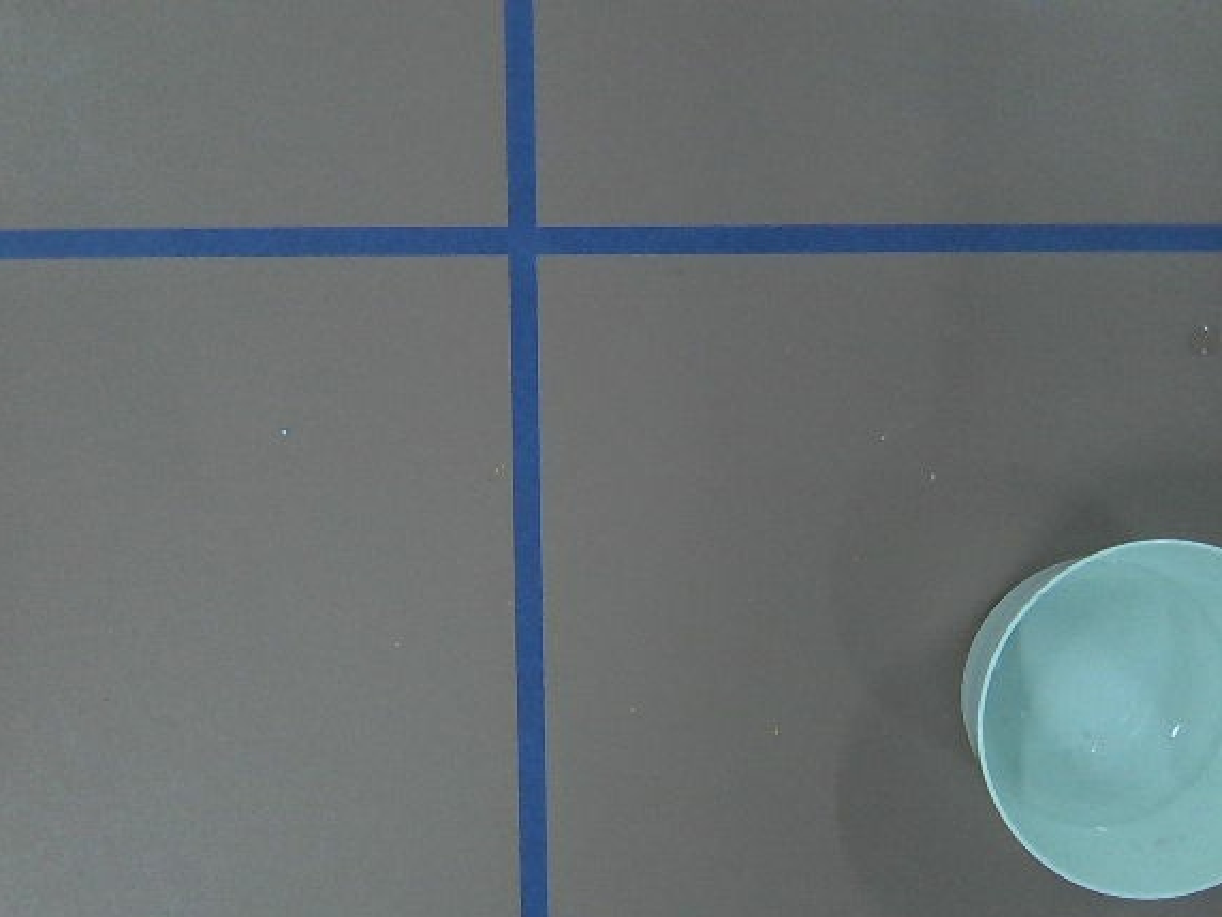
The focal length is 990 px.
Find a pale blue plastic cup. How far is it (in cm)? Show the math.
Location: (1131, 674)
Opposite edges: (1128, 544), (1128, 896)
Apparent size = 896 - 544 = 352 px
True size ≈ 12.3 cm
Distance from the camera = focal length * true size / apparent size = 990 * 12.3 / 352 = 34.6 cm
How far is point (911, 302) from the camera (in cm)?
35.8
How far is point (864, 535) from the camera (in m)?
0.364
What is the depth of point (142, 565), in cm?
35.8
